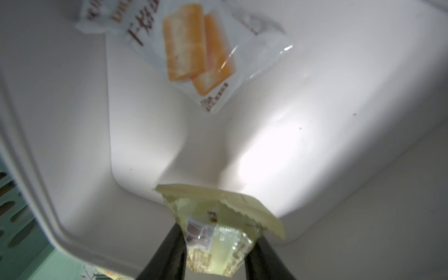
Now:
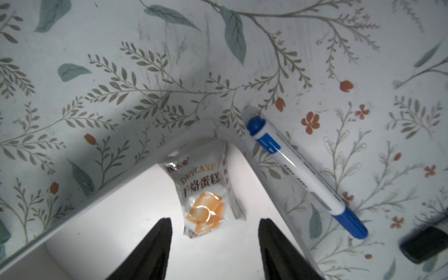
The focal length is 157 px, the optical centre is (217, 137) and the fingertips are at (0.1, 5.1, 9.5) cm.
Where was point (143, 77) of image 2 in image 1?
out of view
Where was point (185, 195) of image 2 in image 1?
[141, 43]
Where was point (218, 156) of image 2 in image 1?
out of view
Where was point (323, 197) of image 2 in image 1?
out of view
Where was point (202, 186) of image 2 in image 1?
[154, 10]
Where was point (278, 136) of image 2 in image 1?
out of view
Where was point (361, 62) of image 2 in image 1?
out of view
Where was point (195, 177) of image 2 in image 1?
[138, 4]
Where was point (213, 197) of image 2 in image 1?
[183, 14]
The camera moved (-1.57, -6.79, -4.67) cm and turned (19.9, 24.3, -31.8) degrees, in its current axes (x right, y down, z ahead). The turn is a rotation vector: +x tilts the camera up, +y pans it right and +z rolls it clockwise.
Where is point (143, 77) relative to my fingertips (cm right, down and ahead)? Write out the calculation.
Match in image 1: out of view, so can't triangulate
Estimated depth ≈ 12.0 cm
Right of the camera ≈ -5.6 cm
Down from the camera ≈ -4.2 cm
Offset = (right, down, depth) − fingertips = (-5.6, -4.2, 12.0) − (0.1, 5.1, 9.5) = (-5.7, -9.3, 2.5) cm
Between the fingers? no
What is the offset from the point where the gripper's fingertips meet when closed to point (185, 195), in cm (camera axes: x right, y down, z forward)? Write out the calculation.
Match in image 1: (141, 43)
Lens distortion: small
Corrected for the turn = (141, 43) rotated by (-19.9, -24.3, 31.8) degrees = (122, 48)
Disparity in y = 48 − 195 = -147 px
Pixels from centre = 48 − 137 = -89 px
Depth = (focal length × move down − pixels from centre × move ahead) ÷ disparity = (157 × (-6.79) − (-89) × (-4.67)) ÷ (-147) = (-1066.03 − 415.63) ÷ (-147) = -1481.66 ÷ (-147) = 10.1 cm
Right of the camera ≈ -2.0 cm
Down from the camera ≈ 3.5 cm
Offset = (right, down, depth) − fingertips = (-2.0, 3.5, 10.1) − (0.1, 5.1, 9.5) = (-2.1, -1.6, 0.6) cm
Between the fingers? maybe
